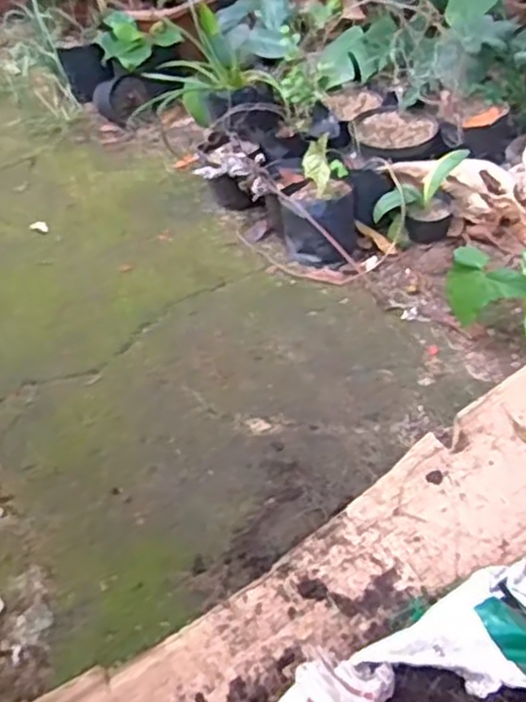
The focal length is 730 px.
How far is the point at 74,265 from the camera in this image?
142.2cm

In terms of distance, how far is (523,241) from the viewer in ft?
4.20

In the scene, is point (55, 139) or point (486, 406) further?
point (55, 139)

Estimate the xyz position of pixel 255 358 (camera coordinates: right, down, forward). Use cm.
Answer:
(-1.0, 1.0, 118.1)

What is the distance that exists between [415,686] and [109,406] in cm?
60.4

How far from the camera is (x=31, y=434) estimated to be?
1139 mm

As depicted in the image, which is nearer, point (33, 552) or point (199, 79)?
point (33, 552)

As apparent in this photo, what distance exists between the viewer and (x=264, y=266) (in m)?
1.32

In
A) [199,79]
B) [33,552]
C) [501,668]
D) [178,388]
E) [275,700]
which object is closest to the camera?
[501,668]

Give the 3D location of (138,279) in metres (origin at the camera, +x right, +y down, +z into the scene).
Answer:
(-0.225, -0.133, 1.369)

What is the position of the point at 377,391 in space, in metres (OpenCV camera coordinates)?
(0.172, 0.060, 1.092)

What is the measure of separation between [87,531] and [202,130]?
97.8 centimetres

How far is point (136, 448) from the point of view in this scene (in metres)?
1.09

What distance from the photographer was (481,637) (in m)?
0.77

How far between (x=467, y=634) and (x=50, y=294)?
3.090 feet

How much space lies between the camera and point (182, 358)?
1202mm

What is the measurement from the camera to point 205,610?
0.91 metres

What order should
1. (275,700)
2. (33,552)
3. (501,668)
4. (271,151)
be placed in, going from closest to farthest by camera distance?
(501,668) → (275,700) → (33,552) → (271,151)

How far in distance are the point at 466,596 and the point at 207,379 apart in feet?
1.71

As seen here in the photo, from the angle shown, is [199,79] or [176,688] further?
[199,79]

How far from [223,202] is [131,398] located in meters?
0.49

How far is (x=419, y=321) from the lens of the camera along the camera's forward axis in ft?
3.89

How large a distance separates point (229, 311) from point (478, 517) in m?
0.55
